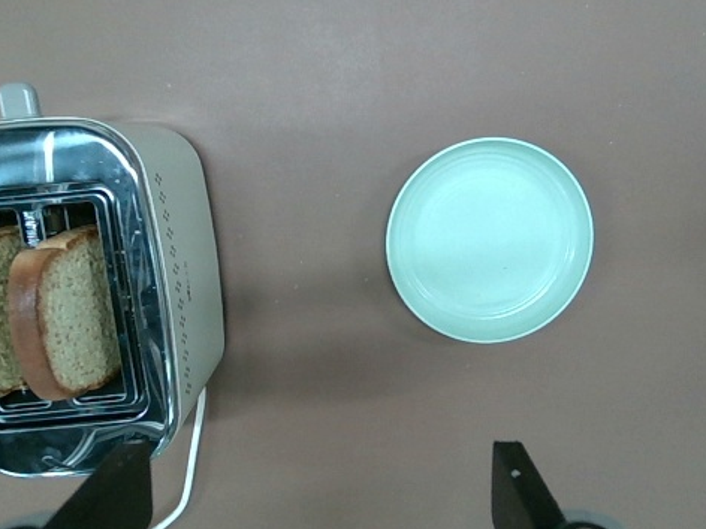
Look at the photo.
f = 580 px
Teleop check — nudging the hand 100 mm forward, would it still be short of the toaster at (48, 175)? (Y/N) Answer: Y
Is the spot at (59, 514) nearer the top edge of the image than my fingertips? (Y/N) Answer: N.
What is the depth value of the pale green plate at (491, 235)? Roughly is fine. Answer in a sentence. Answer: From where the picture was taken, the pale green plate at (491, 235) is about 568 mm away.
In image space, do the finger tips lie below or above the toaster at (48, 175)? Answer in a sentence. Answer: In the camera image, the finger tips are below the toaster at (48, 175).
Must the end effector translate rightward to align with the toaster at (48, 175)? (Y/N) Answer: N
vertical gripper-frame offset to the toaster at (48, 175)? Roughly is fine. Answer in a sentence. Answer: Aligning the fingers with the toaster at (48, 175), as seen in the wrist camera, takes a vertical move of 81 mm up.
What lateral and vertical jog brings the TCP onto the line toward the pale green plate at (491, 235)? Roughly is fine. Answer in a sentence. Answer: In the plane perpendicular to the gripper's axis, the tool must move to align with the pale green plate at (491, 235) by 137 mm right and 25 mm up.
